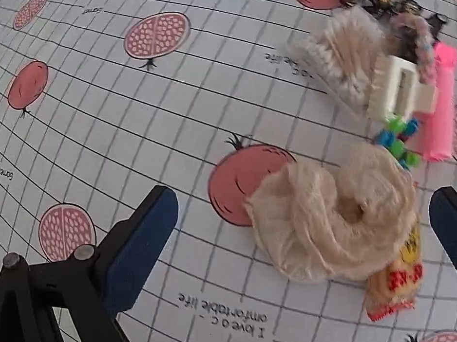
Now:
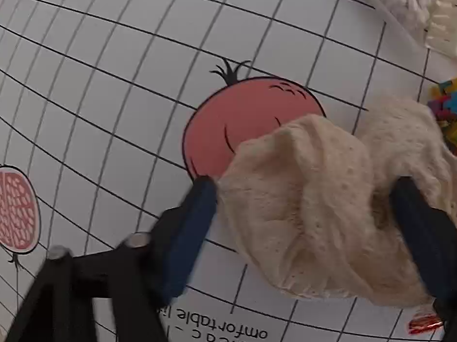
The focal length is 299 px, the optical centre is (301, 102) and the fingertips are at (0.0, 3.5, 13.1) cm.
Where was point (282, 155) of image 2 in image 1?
[284, 181]
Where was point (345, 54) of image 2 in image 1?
[311, 127]
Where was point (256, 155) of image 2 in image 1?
[272, 182]
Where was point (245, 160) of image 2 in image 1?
[267, 185]
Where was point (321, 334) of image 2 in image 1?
[306, 318]
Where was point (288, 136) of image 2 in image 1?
[286, 169]
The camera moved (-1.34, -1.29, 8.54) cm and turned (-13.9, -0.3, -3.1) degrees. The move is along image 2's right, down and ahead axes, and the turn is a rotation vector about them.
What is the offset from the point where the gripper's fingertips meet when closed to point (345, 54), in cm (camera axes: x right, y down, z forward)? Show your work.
In image 1: (311, 127)
Lens distortion: small
With the camera's turn undone = (311, 127) rotated by (13.9, 0.3, 3.1) degrees = (313, 55)
Parallax in x = 313 - 345 = -32 px
Pixels from centre = 313 - 301 = 12 px
Depth = (focal length · move right - pixels from centre · move ahead) / parallax = (299 · (-1.34) - 12 · 8.54) / (-32) = (-400.66 - 102.48) / (-32) = -503.14 / (-32) = 15.7 cm
Right of the camera = (x - centre x) · depth / focal length = (345 - 301) · 15.7 / 299 = 2.3 cm
Down from the camera = (y - centre y) · depth / focal length = (54 - 102) · 15.7 / 299 = -2.5 cm
Offset = (right, down, depth) - fingertips = (2.3, -2.5, 15.7) - (0.0, 3.5, 13.1) = (2.3, -6.0, 2.6) cm
If I closed now, would that point be between the fingertips? no
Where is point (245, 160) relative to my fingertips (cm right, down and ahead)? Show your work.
In image 1: (267, 185)
Lens distortion: too large to triangulate
Depth ≈ 11.8 cm
Right of the camera = (x - centre x) · depth / focal length = (245 - 301) · 11.8 / 299 = -2.2 cm
Down from the camera = (y - centre y) · depth / focal length = (160 - 102) · 11.8 / 299 = 2.3 cm
Offset = (right, down, depth) - fingertips = (-2.2, 2.3, 11.8) - (0.0, 3.5, 13.1) = (-2.2, -1.2, -1.3) cm
If I closed now, would that point be between the fingertips? maybe
